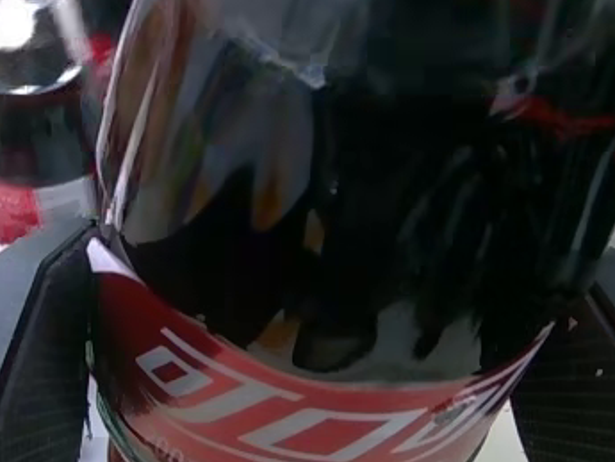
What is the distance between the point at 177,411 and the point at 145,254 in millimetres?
18

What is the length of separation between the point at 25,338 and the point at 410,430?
0.039 m

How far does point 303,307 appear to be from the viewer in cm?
6.4

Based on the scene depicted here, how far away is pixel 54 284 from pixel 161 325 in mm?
13

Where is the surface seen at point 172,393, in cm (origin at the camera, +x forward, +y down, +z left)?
(7.4, 1.7, 1.4)

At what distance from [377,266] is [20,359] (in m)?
0.034

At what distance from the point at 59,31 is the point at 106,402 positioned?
0.144 m

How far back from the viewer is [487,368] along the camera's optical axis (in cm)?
7.4

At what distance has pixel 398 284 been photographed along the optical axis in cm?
6.4

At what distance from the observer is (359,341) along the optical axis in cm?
6.6

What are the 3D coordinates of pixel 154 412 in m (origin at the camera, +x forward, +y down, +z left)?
(0.078, 0.020, 0.017)

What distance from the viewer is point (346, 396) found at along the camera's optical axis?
6.8 centimetres

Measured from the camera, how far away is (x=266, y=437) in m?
0.072

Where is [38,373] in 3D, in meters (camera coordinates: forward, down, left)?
(0.068, 0.014, 0.027)

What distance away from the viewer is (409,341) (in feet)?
0.221

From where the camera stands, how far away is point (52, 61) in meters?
0.196

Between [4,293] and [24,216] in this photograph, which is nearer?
[4,293]

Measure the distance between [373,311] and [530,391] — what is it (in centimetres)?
3.1

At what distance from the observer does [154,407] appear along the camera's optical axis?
0.077 meters
